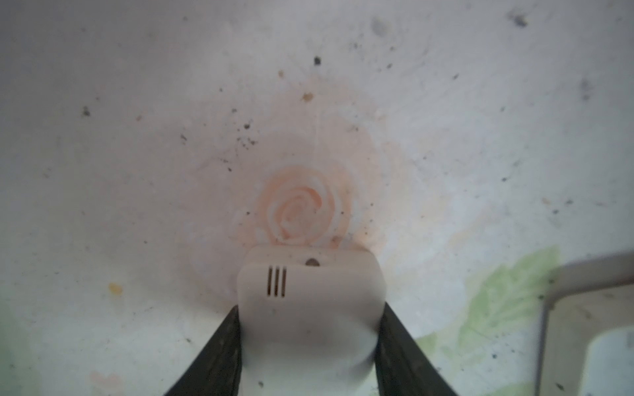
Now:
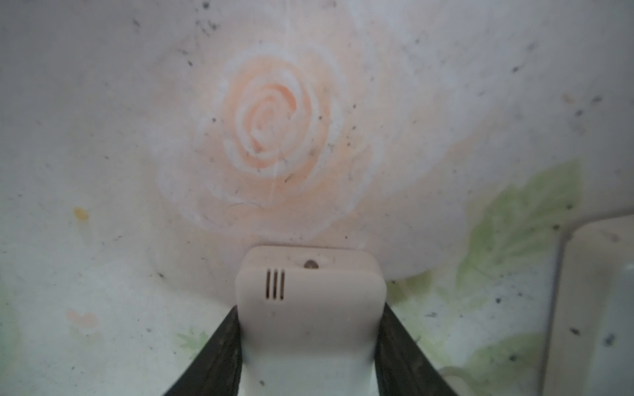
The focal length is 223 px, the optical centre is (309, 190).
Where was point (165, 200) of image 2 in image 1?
[198, 277]
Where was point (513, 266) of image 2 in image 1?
[506, 328]
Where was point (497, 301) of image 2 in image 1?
[493, 357]
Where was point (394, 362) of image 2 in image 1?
on the gripper
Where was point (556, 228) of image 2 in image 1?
[541, 297]
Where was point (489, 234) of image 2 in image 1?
[485, 303]
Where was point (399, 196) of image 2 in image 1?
[409, 273]
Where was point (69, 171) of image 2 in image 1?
[107, 253]
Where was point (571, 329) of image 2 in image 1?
[556, 384]
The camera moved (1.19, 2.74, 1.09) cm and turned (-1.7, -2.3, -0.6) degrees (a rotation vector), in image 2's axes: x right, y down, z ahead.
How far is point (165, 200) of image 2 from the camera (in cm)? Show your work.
Same point in image 1: (198, 277)
Lens distortion: small
Without the rotation = (198, 277) rotated by (1.7, 2.3, 0.6) degrees = (209, 267)
Disparity in y = 267 - 200 = 67 px
Pixels from centre = 267 - 190 = 77 px
Depth = (focal length · move down - pixels from centre · move ahead) / disparity = (223 · 2.74 - 77 · 1.09) / 67 = (611.02 - 83.93) / 67 = 527.09 / 67 = 7.9 cm
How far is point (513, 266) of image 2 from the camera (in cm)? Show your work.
Same point in image 1: (506, 328)
Lens distortion: small, but non-square pixels can throw off triangulation
Estimated depth ≈ 8.4 cm
